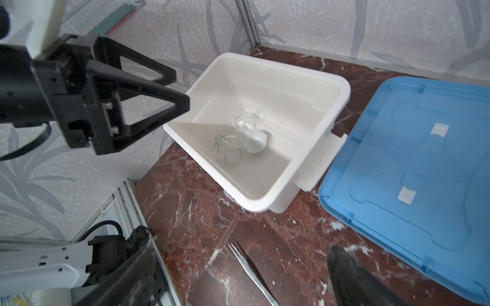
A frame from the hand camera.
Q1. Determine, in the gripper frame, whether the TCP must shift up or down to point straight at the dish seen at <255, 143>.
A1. down

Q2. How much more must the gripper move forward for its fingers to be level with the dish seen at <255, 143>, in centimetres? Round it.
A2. 38 cm

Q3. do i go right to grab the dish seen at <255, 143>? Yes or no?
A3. yes

